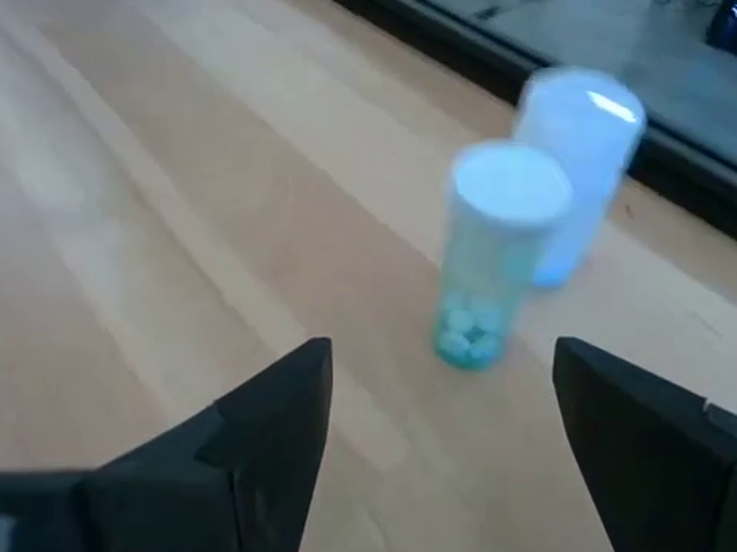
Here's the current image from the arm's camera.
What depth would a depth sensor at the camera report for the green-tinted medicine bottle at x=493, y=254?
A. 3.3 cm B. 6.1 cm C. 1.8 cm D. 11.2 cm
D.
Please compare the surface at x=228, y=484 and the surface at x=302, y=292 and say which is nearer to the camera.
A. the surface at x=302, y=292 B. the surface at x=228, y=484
B.
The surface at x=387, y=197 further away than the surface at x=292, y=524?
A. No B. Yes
B.
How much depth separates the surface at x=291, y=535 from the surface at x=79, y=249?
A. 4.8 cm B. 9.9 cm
B.
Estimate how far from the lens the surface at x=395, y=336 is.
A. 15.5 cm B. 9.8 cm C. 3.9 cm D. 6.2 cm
A.
